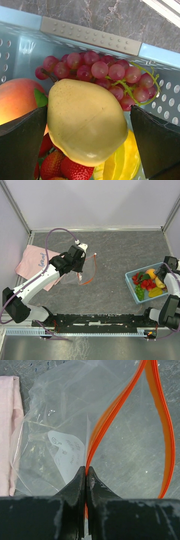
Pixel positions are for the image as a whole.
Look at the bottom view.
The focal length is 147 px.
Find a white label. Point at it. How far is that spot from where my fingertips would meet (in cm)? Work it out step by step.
Where the fingertips would meet: at (86, 468), depth ≈ 14.9 cm
White label: at (66, 450), depth ≈ 32.7 cm
Forward = object depth - fingertip depth = 32.7 - 14.9 = 17.8 cm
Right of the fingertips ≈ -4.6 cm
Down from the fingertips ≈ -1.8 cm
Straight-line distance = √(forward² + right² + down²) = √(17.8² + (-4.6)² + (-1.8)²) = 18.5 cm
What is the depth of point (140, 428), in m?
0.316
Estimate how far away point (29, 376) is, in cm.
29.4
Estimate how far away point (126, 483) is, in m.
0.335
